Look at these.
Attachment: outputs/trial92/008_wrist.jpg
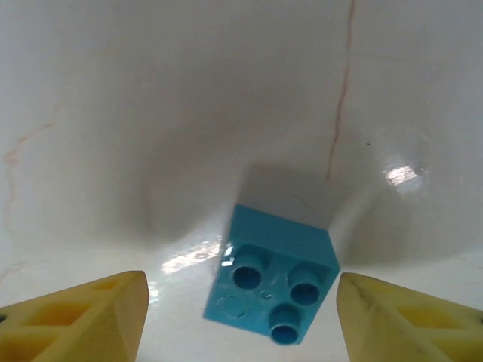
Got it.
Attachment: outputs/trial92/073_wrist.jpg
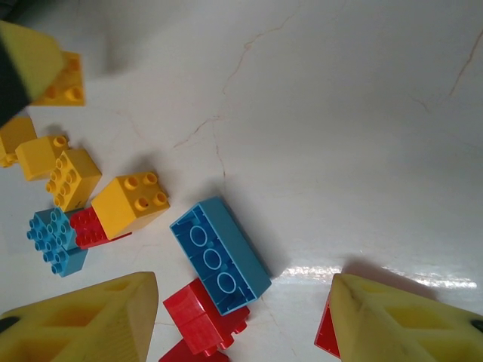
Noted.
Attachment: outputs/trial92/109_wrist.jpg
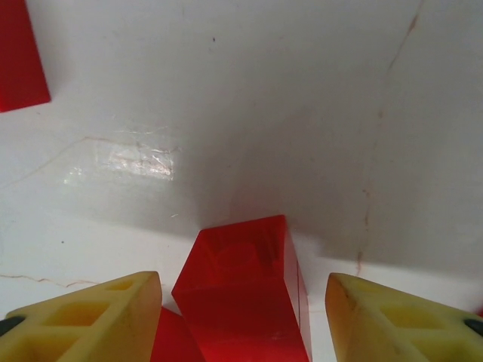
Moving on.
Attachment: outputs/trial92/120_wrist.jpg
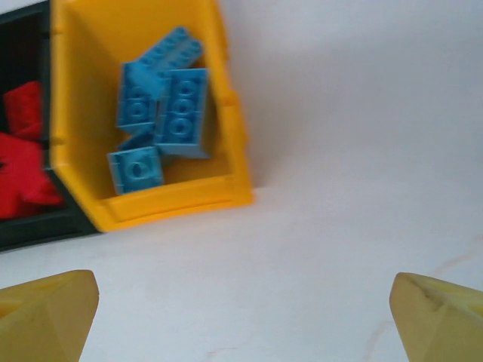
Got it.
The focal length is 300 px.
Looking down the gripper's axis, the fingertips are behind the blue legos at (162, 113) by 15.1 cm.
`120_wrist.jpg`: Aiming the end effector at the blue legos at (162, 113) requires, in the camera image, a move up.
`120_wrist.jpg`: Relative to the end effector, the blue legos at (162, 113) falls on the left.
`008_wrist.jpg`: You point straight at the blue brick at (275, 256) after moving 0.8 cm right and 1.8 cm up.
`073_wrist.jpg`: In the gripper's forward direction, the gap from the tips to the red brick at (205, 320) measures 5.0 cm.
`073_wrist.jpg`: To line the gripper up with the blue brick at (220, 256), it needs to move 1.4 cm left.
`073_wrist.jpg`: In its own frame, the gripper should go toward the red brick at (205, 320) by 2.3 cm left and 8.0 cm down.
